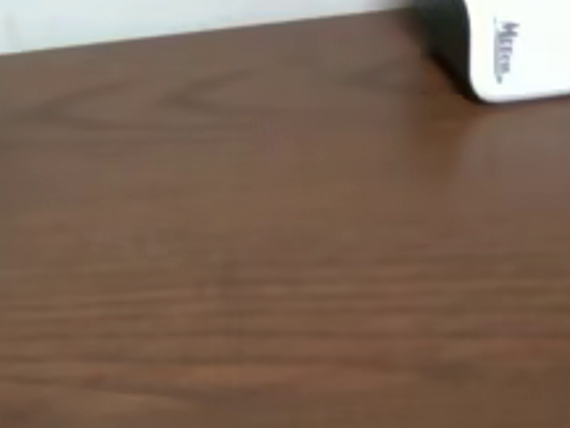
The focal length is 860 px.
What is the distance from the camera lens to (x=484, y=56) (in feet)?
1.617

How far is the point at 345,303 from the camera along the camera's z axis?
1.213 ft

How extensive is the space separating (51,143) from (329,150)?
0.514 feet

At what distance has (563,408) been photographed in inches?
12.88

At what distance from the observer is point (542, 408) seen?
1.071ft

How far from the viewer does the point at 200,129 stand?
49.0 cm

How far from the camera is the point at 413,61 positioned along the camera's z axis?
22.03 inches

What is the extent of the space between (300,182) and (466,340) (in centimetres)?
12.7

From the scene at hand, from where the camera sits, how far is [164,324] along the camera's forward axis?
357 mm

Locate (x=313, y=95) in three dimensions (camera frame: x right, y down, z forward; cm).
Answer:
(1.5, -7.1, 52.5)

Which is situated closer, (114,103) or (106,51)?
(114,103)

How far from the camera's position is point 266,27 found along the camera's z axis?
2.004ft

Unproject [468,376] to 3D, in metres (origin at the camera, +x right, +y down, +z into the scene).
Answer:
(0.065, 0.060, 0.338)

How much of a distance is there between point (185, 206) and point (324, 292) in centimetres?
9.1

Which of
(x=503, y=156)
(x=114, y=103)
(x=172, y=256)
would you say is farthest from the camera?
(x=114, y=103)

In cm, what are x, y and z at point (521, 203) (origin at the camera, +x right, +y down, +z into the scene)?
(10.6, -0.5, 43.1)

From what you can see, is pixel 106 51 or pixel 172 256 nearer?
pixel 172 256

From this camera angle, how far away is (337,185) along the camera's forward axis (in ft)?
1.454

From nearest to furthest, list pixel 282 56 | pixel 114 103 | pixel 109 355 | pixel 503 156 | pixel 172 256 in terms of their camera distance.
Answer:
pixel 109 355 → pixel 172 256 → pixel 503 156 → pixel 114 103 → pixel 282 56

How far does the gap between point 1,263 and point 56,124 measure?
5.36 inches

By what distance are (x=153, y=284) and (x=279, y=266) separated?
0.057 m

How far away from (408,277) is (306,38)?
259mm
